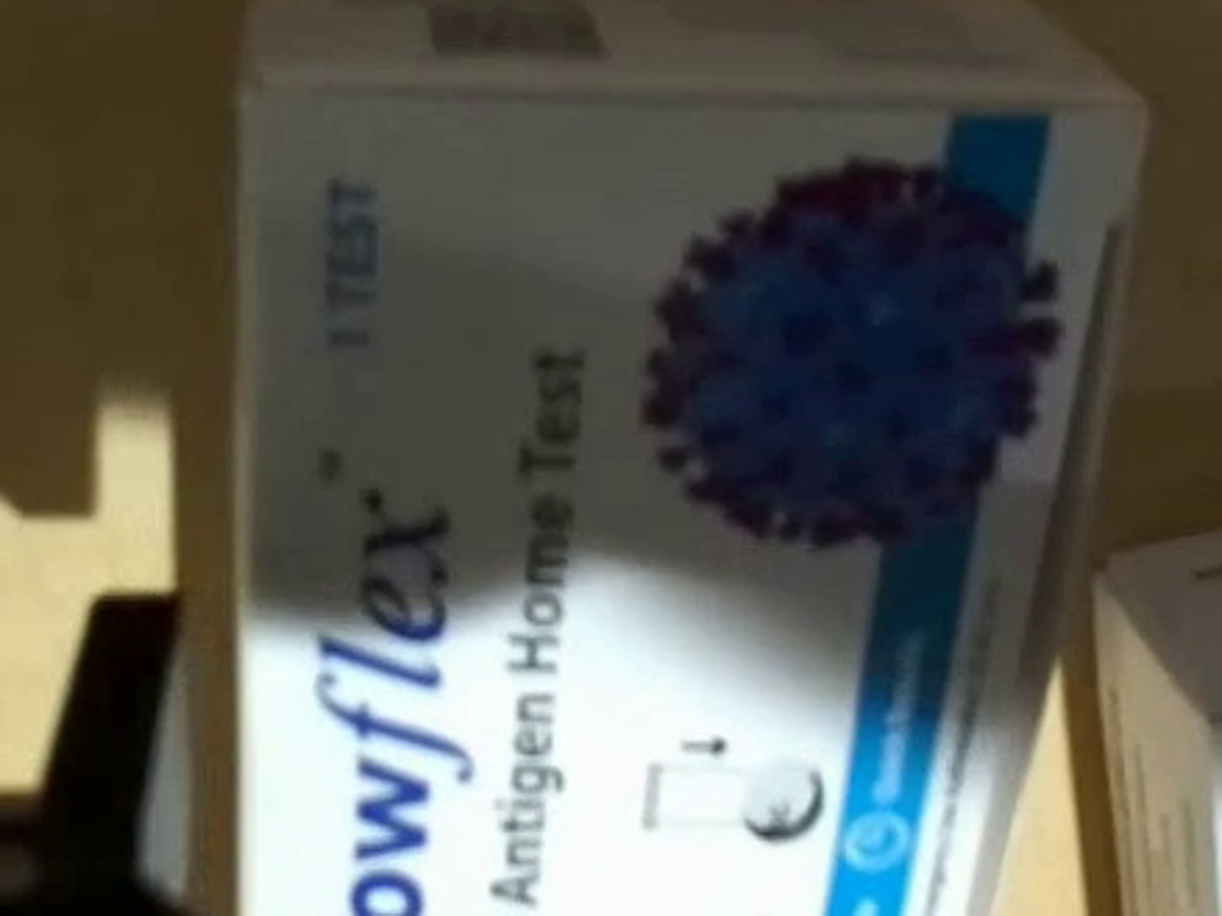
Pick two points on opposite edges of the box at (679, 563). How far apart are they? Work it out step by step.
Actual size ≈ 6.6 cm
Opposite edges: (240, 556), (1070, 570)
Size in pixels = √((1070 - 240)² + (570 - 556)²) = 830 px
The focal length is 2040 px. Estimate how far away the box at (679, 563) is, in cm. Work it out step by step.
Depth = focal length × actual size / size in pixels = 2040 × 6.6 / 830 = 16.2 cm
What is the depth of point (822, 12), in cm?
16.4
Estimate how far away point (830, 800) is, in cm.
17.2
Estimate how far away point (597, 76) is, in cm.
14.7
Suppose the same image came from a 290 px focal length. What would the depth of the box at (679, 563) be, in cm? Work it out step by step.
Depth = focal length × actual size / size in pixels = 290 × 6.6 / 830 = 2.3 cm
